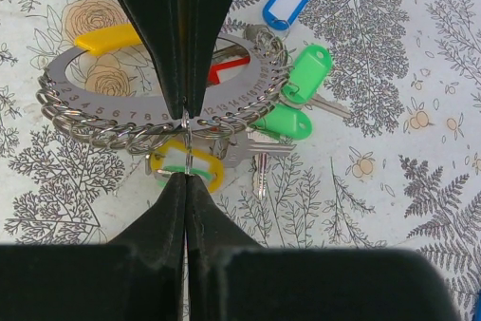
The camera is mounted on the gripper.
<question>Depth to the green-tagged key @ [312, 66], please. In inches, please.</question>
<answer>roughly 9.6 in</answer>
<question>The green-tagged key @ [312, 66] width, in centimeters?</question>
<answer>roughly 2.1 cm</answer>
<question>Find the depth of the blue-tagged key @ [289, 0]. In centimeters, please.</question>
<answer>roughly 25.0 cm</answer>
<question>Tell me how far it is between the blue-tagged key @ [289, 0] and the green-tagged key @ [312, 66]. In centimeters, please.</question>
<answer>roughly 4.8 cm</answer>
